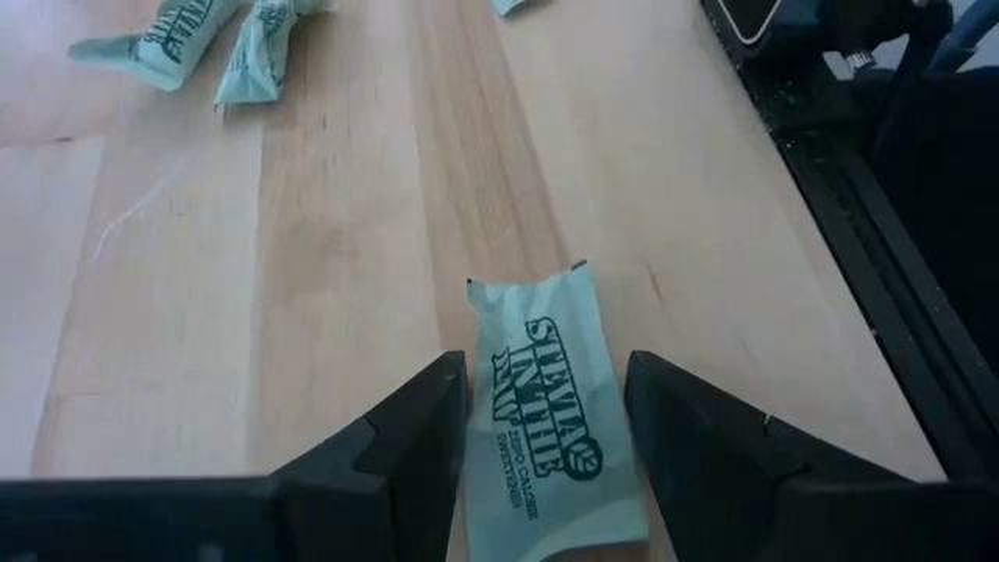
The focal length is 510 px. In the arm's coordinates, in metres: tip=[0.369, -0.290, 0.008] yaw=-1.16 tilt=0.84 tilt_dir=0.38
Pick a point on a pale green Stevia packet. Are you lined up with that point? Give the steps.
Pale green Stevia packet: pixel (537, 414)
Going straight down, the gripper lands at: (550, 374)
Offset right in the picture ≈ -0.004 m
Offset up in the picture ≈ -0.011 m
Picture right, in the arm's axes = (cos(yaw), sin(yaw)) = (cos(-1.16), sin(-1.16)) = (0.399, -0.917)
Picture up, in the arm's axes = (-sin(yaw), cos(yaw)) = (0.917, 0.399)
Move = offset right × picture right + offset up × picture up = -0.004 × (0.399, -0.917) + (-0.011) × (0.917, 0.399) = (-0.012, -0.001) m
Goal = tip + move = (0.369, -0.290) + (-0.012, -0.001) = (0.357, -0.291) m
Length of the move = √((-0.012)² + (-0.001)²) = 0.012 m
Lined up (within 0.02 m)? 0.012 < 0.02, so yes
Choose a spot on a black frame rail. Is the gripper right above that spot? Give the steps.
Black frame rail: pixel (874, 234)
Going straight down, the gripper lands at: (550, 374)
Offset right in the picture ≈ 0.074 m
Offset up in the picture ≈ 0.029 m
Picture right, in the arm's axes = (cos(yaw), sin(yaw)) = (cos(-1.16), sin(-1.16)) = (0.399, -0.917)
Picture up, in the arm's axes = (-sin(yaw), cos(yaw)) = (0.917, 0.399)
Move = offset right × picture right + offset up × picture up = 0.074 × (0.399, -0.917) + 0.029 × (0.917, 0.399) = (0.056, -0.056) m
Goal = tip + move = (0.369, -0.290) + (0.056, -0.056) = (0.425, -0.346) m
Length of the move = √(0.056² + (-0.056)²) = 0.079 m
Lined up (within 0.02 m)? 0.079 ≥ 0.02, so no
